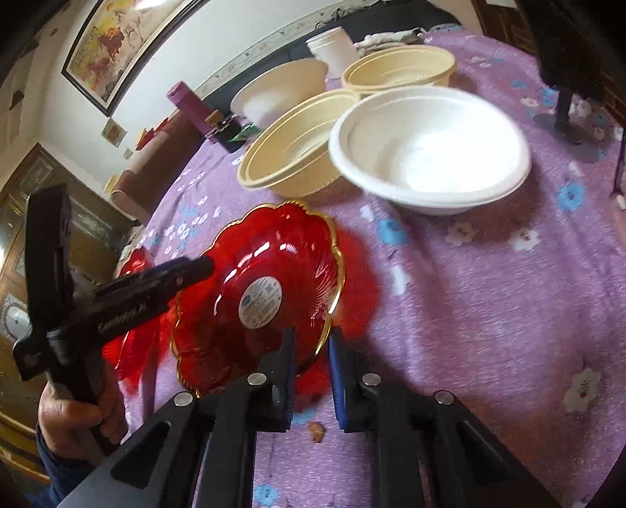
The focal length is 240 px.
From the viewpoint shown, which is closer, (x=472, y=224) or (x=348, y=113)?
(x=472, y=224)

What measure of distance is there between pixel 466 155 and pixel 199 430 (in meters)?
0.220

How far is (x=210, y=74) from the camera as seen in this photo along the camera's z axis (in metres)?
1.250

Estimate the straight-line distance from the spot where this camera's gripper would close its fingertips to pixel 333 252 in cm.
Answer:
5.1

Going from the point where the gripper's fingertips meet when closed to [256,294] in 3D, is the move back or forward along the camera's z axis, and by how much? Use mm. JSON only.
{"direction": "forward", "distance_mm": 54}

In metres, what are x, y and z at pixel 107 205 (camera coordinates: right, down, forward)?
(-2.821, -0.898, 2.382)

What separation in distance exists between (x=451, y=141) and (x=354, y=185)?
0.305 feet

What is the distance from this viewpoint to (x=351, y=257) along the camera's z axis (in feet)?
0.531

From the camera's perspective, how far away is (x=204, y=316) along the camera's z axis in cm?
19.3

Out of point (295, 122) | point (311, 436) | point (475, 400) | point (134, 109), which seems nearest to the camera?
point (475, 400)

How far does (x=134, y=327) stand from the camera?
0.350 ft

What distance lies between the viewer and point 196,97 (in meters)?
0.471

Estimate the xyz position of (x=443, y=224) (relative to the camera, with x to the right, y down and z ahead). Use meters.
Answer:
(0.087, -0.030, 0.137)

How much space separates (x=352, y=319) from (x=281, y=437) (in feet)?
0.286

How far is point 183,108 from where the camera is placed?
469 millimetres

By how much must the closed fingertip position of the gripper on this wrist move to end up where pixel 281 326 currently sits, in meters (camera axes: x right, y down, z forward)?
(-0.020, 0.002, 0.030)

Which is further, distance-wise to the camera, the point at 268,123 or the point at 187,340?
the point at 268,123

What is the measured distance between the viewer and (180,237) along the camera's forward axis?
34.7 cm

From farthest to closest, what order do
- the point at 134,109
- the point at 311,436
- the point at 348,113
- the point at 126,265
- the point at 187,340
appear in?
1. the point at 134,109
2. the point at 126,265
3. the point at 187,340
4. the point at 348,113
5. the point at 311,436

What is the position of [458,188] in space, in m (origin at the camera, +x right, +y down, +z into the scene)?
(0.102, -0.056, 0.134)

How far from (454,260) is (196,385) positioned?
19.1 centimetres

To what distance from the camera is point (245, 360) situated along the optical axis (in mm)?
159

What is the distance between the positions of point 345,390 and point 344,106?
0.804ft

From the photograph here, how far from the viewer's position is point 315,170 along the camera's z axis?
0.568ft

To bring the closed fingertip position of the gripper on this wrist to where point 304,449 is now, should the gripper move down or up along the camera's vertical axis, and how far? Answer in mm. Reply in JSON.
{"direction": "down", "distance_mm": 66}
